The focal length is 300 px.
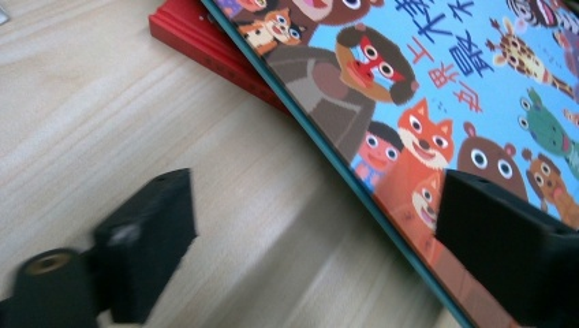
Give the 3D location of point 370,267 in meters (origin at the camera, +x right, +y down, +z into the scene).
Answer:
(0.039, 0.049, 0.141)

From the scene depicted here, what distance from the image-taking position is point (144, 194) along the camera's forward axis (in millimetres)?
71

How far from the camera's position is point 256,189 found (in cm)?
13.4

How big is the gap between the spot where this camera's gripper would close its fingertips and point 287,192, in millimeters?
28

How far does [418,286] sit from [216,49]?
15.1 cm

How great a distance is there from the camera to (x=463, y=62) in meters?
0.165

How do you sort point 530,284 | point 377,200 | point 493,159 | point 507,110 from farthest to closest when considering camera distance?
point 507,110, point 493,159, point 377,200, point 530,284

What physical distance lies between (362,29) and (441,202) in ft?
0.304

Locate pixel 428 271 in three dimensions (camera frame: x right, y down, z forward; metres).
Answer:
(0.049, 0.037, 0.103)

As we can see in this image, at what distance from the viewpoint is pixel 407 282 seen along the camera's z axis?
14.5 cm

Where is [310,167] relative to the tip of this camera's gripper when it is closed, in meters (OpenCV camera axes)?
(0.001, -0.006, 0.033)

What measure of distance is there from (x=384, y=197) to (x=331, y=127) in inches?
1.34

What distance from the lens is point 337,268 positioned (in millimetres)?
135

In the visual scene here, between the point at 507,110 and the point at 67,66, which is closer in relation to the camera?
the point at 67,66

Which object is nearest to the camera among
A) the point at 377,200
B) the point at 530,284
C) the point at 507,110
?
the point at 530,284

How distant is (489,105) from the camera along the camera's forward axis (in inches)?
6.31

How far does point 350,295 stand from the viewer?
0.133 meters

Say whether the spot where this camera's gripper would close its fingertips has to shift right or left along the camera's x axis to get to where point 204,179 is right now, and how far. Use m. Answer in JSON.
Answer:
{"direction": "left", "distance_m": 0.046}

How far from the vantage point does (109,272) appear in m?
0.057

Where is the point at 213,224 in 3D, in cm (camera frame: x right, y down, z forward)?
(-3.1, 2.5, 12.3)

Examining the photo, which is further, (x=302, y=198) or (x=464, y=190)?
(x=302, y=198)

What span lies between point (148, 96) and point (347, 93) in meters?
0.086

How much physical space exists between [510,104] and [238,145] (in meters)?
0.154

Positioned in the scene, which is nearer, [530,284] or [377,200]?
[530,284]

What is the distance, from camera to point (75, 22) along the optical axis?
12.9 cm

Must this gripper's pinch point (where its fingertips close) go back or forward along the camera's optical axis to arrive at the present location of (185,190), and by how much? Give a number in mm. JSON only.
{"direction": "back", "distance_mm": 35}

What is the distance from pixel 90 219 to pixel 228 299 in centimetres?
6.0
